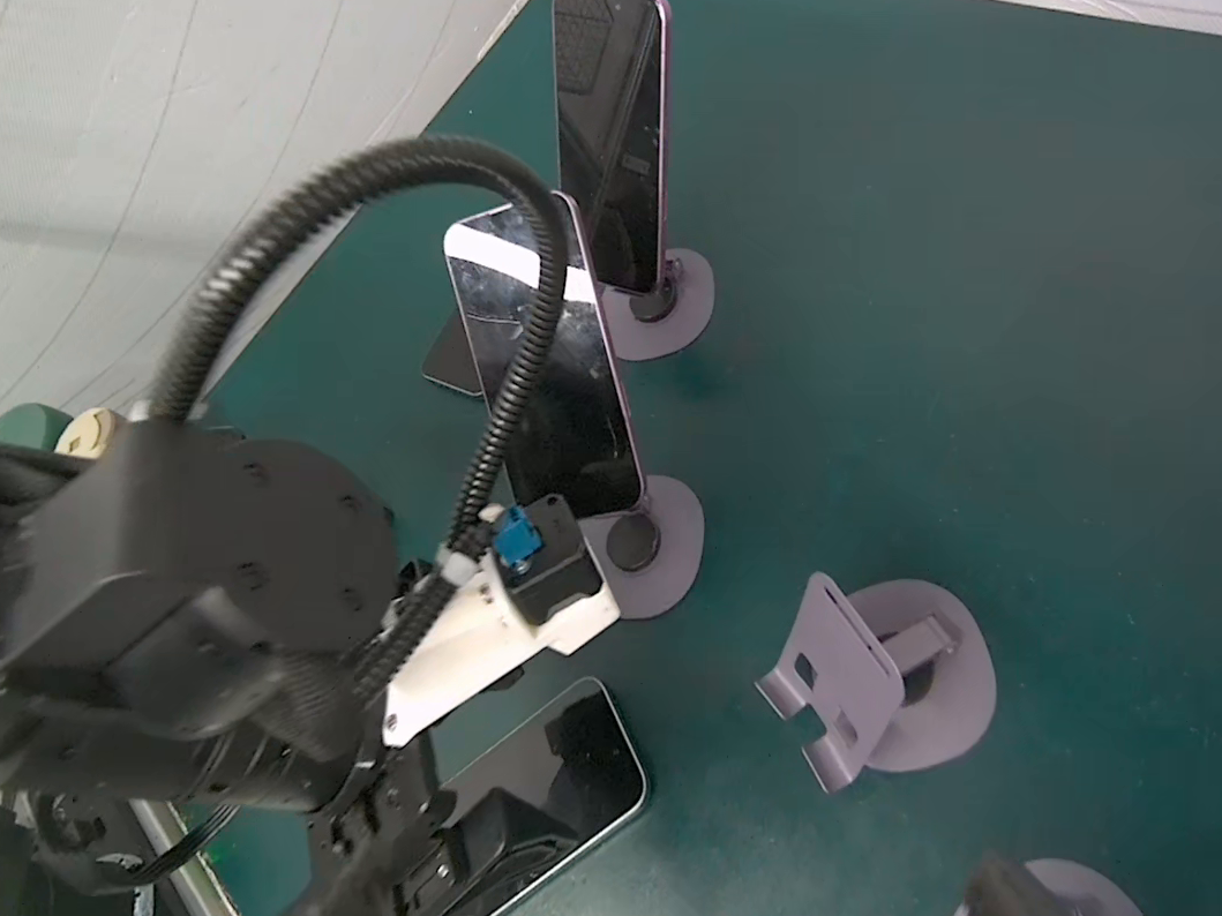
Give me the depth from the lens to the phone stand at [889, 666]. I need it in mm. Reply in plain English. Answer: The distance from the camera to the phone stand at [889, 666] is 290 mm.
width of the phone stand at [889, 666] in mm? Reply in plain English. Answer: A gripper closing on the phone stand at [889, 666] needs an opening of about 105 mm.
